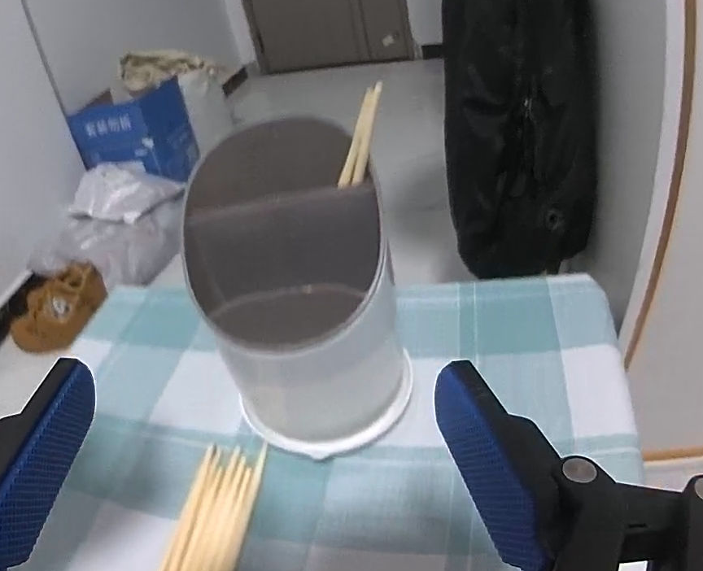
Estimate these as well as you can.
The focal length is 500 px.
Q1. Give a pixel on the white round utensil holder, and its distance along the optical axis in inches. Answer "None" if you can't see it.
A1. column 310, row 372, 9.7in

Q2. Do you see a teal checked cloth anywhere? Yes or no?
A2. Yes.

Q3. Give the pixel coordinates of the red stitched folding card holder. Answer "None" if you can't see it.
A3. None

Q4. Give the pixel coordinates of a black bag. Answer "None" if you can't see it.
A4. column 517, row 70

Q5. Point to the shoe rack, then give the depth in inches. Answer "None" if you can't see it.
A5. None

